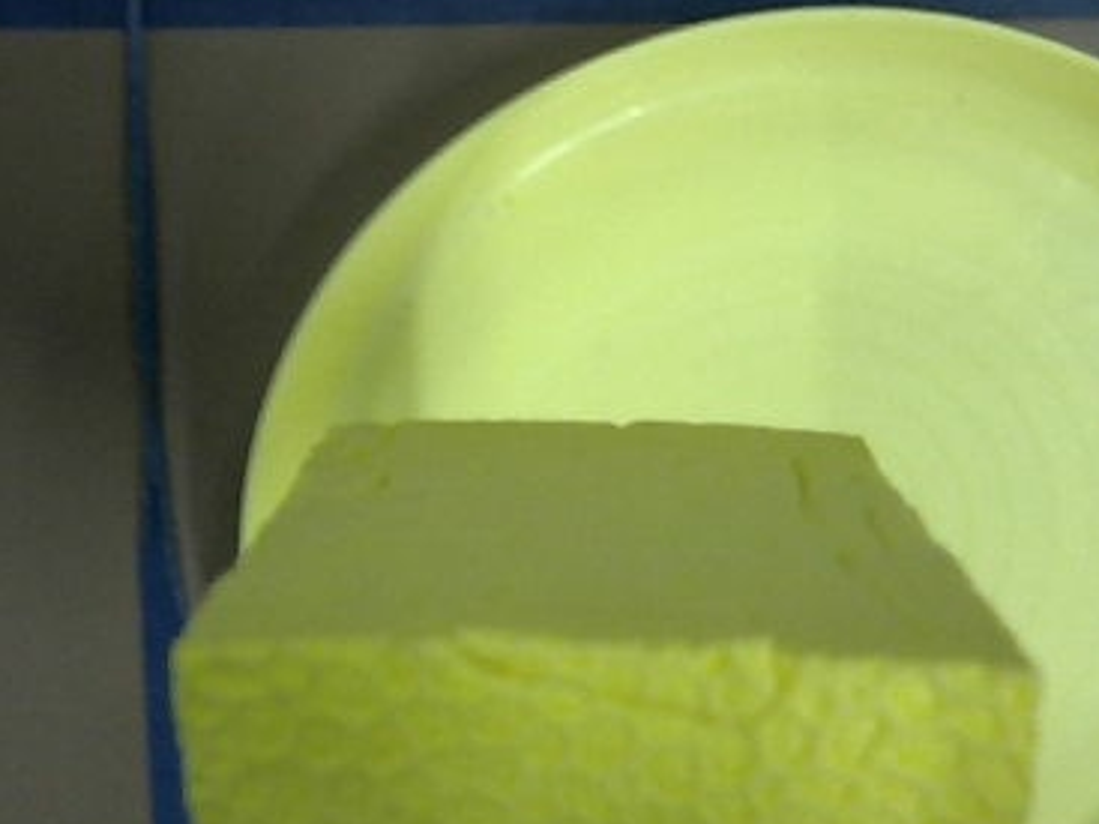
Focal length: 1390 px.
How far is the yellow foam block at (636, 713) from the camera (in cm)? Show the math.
Physical size ≈ 6.2 cm
Endpoints: (181, 713), (1034, 713)
Apparent size = 1034 − 181 = 853 px
Distance from the camera = focal length × physical size / apparent size = 1390 × 6.2 / 853 = 10.1 cm
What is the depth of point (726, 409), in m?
0.256
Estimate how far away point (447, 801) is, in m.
0.102
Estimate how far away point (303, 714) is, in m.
0.102
